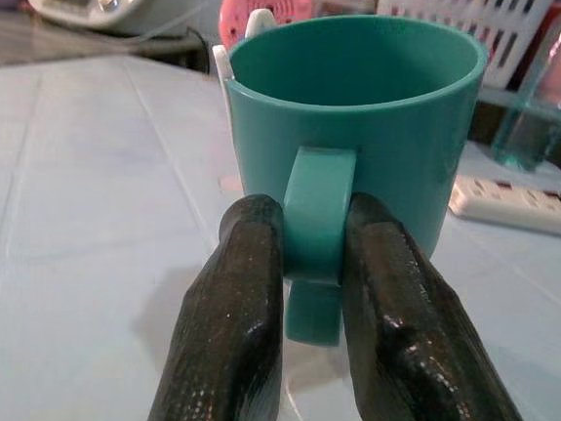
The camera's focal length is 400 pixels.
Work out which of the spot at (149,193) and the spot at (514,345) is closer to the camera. The spot at (514,345).
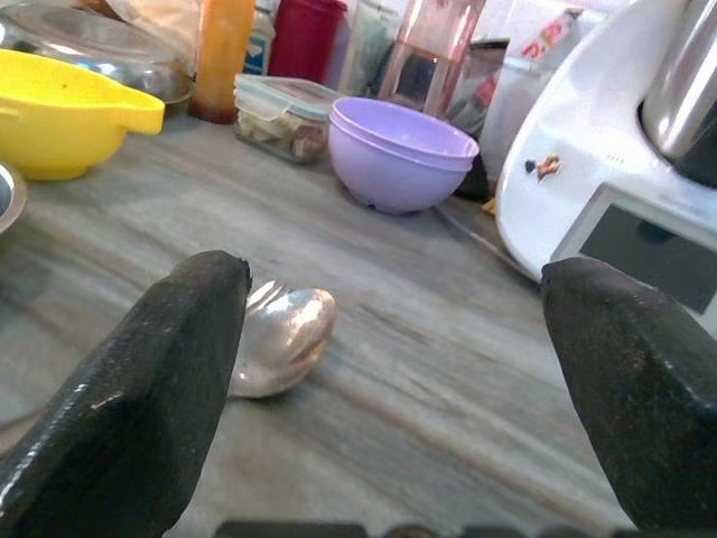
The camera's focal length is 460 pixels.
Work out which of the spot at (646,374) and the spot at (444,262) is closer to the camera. The spot at (646,374).
